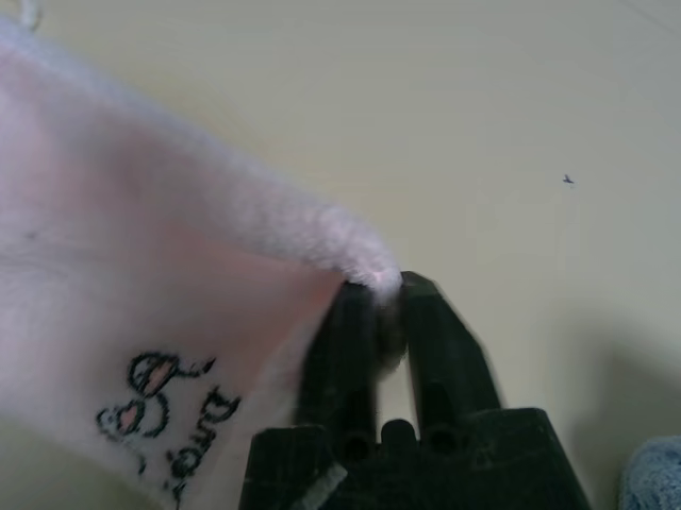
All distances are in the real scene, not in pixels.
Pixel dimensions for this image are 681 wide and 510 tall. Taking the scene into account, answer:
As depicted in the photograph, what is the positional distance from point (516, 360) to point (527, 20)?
0.702 ft

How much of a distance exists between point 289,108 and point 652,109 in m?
0.24

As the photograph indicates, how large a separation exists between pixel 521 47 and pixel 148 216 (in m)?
0.24

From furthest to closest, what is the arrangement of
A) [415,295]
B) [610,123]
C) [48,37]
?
[610,123], [48,37], [415,295]

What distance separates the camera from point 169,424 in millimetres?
127

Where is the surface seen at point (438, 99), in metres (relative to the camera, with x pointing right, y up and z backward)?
(0.055, 0.082, -0.220)

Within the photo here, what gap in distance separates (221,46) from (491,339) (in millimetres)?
181

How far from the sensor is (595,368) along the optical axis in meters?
0.20

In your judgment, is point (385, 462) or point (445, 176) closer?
point (385, 462)

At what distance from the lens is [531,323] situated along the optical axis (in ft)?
0.64

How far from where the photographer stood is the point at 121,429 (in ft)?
0.41

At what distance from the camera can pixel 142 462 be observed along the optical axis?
4.82 inches

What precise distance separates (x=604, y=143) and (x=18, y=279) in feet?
0.96

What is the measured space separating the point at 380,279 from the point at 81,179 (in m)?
0.10

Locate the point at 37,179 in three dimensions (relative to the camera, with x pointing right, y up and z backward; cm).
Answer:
(-9.4, 2.4, -13.1)

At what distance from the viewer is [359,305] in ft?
0.36

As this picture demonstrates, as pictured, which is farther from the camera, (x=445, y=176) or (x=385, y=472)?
(x=445, y=176)

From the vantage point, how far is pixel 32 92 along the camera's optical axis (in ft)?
0.44

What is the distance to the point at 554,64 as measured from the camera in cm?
25.7

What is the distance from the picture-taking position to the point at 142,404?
12.7 cm

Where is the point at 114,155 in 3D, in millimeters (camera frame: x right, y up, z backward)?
(-72, 32, -136)

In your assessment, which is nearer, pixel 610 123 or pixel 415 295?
pixel 415 295

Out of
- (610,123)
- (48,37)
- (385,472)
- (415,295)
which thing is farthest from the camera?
(610,123)
